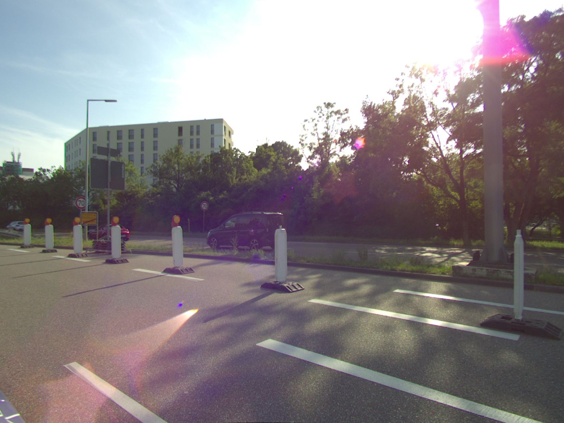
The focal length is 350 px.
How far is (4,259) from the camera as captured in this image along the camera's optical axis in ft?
41.3

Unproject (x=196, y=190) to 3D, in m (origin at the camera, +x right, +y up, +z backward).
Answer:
(-9.01, 2.19, -36.79)

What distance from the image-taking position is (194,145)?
3053 inches

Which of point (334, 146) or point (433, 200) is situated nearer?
point (433, 200)

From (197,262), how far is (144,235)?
23.9 metres

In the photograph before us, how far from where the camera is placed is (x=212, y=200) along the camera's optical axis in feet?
107

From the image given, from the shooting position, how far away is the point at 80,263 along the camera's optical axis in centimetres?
1151

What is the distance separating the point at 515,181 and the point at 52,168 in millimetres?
61860

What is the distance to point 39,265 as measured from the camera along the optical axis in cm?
1090

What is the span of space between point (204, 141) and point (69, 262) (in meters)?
68.1

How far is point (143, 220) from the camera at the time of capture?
37459 mm

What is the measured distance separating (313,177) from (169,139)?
53923 mm

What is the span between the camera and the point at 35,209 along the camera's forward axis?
56.8 metres

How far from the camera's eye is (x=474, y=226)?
995 inches

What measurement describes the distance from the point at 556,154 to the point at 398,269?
13.1m

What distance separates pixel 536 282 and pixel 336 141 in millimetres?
32082

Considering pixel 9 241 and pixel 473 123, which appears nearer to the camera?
pixel 473 123

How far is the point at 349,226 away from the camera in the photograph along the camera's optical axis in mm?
27626

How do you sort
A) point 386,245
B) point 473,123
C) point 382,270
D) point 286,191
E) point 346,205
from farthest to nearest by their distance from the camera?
point 286,191 → point 346,205 → point 386,245 → point 473,123 → point 382,270

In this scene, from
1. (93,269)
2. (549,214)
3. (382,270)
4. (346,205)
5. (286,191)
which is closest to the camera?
(382,270)

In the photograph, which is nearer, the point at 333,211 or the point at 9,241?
the point at 9,241

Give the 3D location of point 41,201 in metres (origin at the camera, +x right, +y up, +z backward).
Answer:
(-39.06, 1.59, -55.01)

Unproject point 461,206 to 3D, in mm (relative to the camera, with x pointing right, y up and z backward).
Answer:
(13468, 405, -27219)
